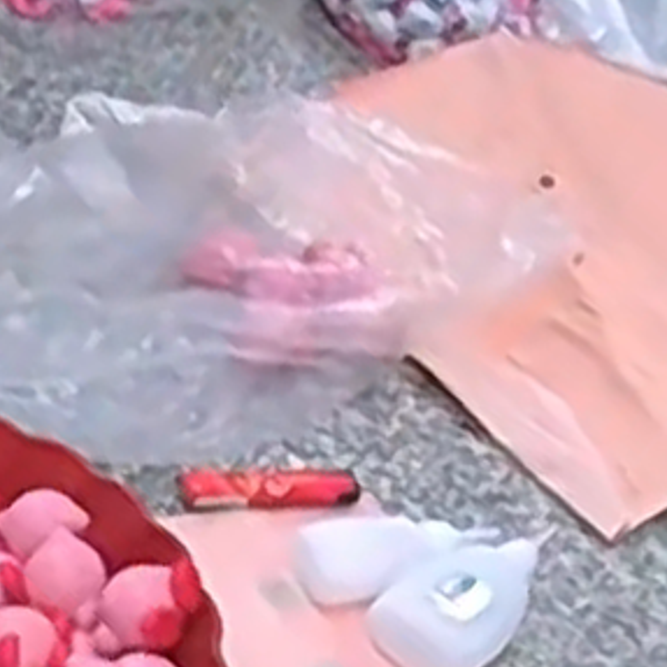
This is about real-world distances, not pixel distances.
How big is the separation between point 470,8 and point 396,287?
35.3 cm

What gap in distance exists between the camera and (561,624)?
0.649 m

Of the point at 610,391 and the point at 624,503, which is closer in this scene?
the point at 624,503

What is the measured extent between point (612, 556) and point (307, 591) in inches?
5.65

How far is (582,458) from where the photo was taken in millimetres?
714

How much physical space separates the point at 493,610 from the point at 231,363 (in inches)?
6.74

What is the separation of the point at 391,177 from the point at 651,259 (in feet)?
0.634

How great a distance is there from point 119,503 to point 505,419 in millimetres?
213

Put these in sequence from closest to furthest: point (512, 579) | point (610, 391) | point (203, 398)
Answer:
point (512, 579), point (203, 398), point (610, 391)

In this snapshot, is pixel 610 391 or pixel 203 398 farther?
pixel 610 391

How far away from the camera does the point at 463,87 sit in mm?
923

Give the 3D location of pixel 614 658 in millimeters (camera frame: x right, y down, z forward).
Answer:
(110, 128, 642)

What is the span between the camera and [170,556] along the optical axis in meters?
0.558

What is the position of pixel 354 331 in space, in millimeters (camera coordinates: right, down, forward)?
(9, -1, 722)

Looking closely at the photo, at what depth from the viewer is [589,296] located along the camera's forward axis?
80.0 cm

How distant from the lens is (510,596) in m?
0.623

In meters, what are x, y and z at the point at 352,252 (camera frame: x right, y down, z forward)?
(0.008, -0.036, 0.727)

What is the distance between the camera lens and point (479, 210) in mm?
758

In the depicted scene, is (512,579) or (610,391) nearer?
(512,579)

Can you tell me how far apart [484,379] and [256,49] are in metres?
0.352

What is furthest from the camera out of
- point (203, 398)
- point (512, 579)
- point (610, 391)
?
point (610, 391)

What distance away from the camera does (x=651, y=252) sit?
875mm

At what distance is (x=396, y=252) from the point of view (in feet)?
2.375
